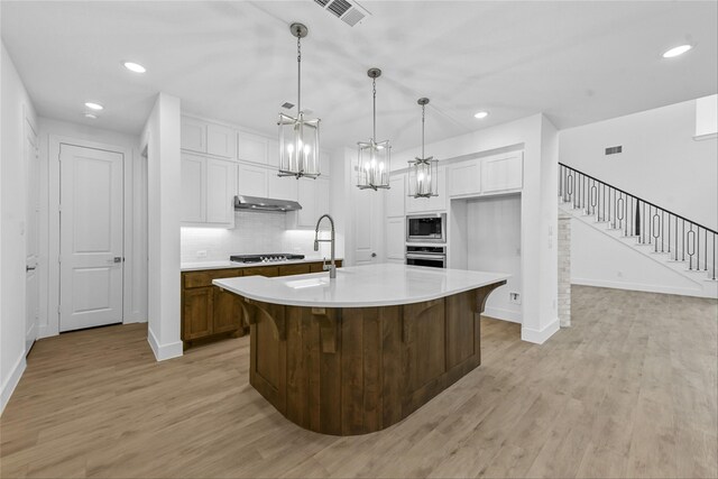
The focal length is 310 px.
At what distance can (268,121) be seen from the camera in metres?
4.11

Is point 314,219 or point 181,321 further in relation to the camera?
point 314,219

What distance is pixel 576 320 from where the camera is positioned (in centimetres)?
479

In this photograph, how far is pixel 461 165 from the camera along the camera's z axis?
4.76 m

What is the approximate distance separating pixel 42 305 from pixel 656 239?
38.6 ft

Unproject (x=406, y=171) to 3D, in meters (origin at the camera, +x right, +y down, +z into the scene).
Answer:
(0.85, -1.23, 5.54)

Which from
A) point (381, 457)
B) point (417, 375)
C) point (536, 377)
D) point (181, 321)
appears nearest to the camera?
point (381, 457)

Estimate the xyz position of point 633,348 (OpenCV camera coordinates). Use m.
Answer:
(3.20, 1.27, 3.61)

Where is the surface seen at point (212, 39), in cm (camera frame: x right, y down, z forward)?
(-114, -156, 241)

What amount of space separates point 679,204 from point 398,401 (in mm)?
8883

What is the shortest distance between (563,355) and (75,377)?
4892 mm

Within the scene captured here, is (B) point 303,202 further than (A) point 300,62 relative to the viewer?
Yes

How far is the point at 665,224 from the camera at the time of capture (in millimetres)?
7324

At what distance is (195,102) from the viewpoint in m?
3.53

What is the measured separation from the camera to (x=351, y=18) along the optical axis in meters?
2.11

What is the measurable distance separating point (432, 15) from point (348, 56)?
2.52 feet

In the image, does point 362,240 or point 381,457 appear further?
point 362,240

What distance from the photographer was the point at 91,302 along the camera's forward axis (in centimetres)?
430

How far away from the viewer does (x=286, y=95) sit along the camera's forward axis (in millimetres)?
3375

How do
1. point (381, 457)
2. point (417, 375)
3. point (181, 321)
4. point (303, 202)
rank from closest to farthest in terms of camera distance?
point (381, 457)
point (417, 375)
point (181, 321)
point (303, 202)

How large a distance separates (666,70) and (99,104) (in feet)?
19.1

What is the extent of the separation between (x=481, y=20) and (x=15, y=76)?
393cm

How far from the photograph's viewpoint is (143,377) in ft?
9.41
